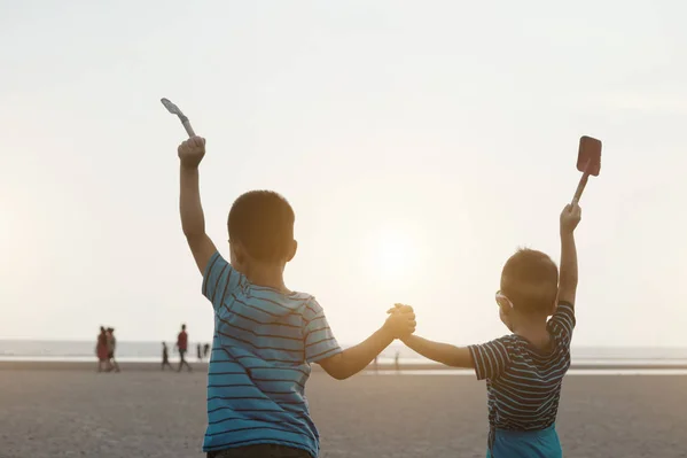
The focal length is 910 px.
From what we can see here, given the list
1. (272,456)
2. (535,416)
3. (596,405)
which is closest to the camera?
(272,456)

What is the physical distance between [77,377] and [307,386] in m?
10.1

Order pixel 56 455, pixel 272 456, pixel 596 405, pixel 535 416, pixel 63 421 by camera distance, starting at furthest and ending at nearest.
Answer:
pixel 596 405 > pixel 63 421 > pixel 56 455 > pixel 535 416 > pixel 272 456

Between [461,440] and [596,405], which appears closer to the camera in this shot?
[461,440]

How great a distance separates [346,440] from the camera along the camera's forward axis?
13.8 m

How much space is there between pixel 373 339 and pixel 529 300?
789 mm

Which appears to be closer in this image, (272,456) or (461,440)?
(272,456)

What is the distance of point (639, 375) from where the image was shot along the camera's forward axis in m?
43.0

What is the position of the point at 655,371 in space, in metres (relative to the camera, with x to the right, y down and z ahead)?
(18.24, 8.32, 53.11)

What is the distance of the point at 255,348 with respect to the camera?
353 centimetres

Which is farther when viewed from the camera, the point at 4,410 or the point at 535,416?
the point at 4,410

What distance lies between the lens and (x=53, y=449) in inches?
489

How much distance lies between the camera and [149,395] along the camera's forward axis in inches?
933

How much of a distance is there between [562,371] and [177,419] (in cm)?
1363

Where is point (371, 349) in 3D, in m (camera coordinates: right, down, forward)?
(0.11, 0.49, 3.68)

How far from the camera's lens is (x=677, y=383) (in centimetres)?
3483

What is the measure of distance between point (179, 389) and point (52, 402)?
601cm

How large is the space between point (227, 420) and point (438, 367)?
2038 inches

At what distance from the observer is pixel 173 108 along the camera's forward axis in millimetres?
3577

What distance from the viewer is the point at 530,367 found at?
13.3 feet

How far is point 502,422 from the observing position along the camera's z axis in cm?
410

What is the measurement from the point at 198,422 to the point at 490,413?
12.8 m

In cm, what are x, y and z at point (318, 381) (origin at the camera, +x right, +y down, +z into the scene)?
(-91, 547, 3259)
